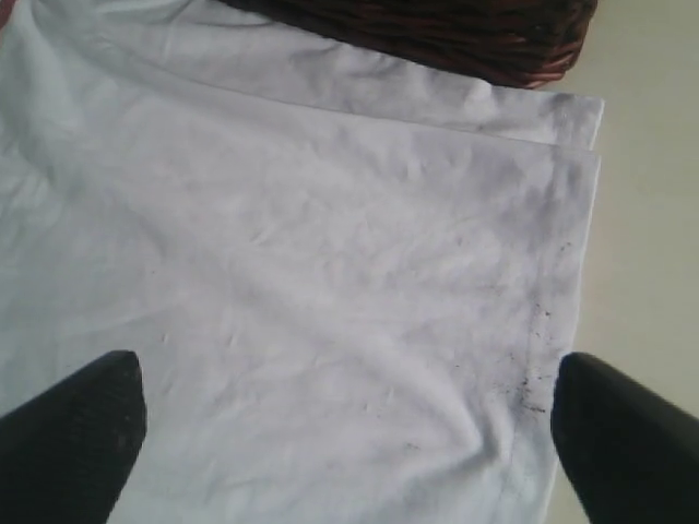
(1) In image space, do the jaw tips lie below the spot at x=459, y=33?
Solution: Yes.
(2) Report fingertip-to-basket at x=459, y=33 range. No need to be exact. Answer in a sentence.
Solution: The separation between the fingertips and the basket at x=459, y=33 measures 25 cm.
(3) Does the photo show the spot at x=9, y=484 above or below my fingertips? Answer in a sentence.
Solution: The spot at x=9, y=484 appears below the fingertips in the photo.
